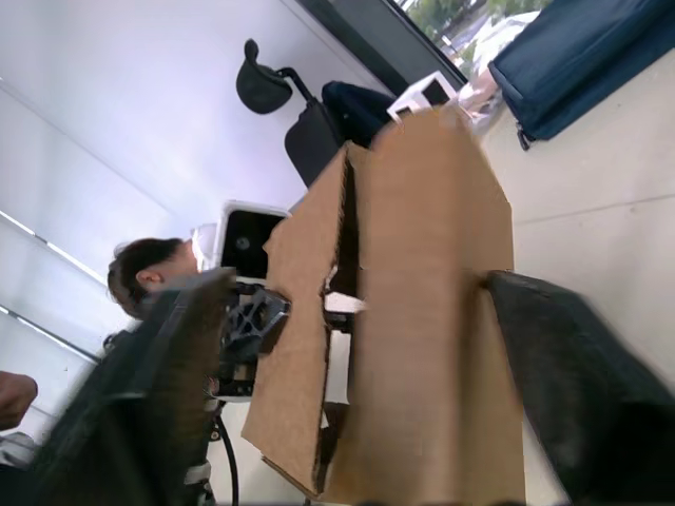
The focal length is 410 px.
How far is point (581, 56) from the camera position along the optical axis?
396mm

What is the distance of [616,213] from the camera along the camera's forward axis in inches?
11.63

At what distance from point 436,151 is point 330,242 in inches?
1.54

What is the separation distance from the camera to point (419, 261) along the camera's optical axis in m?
0.097

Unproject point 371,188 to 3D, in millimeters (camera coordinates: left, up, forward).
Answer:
(-9, 17, 113)

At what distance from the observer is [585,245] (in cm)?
30.2

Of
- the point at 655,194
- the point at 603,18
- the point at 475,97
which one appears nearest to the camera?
the point at 655,194

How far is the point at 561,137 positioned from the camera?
418 mm

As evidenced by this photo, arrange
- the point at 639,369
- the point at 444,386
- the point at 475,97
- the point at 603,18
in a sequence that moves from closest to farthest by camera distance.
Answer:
the point at 639,369
the point at 444,386
the point at 603,18
the point at 475,97

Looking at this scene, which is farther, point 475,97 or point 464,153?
point 475,97

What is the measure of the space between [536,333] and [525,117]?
0.432 meters

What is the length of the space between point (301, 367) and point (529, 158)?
16.11 inches

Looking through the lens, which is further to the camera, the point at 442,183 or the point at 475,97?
the point at 475,97

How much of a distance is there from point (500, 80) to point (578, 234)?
24.6 centimetres

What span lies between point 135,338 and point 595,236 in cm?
32.1

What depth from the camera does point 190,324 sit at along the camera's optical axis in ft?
0.245

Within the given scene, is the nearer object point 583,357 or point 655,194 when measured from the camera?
point 583,357

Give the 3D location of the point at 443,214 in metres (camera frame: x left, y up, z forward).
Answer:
(-0.025, 0.008, 0.096)

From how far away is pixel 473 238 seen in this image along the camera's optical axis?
10.1cm

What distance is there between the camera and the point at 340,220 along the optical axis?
4.71 inches

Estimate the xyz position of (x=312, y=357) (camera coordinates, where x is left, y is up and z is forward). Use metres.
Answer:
(0.007, -0.030, 0.114)

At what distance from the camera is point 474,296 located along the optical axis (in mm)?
97

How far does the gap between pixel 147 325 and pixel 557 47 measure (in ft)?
1.627
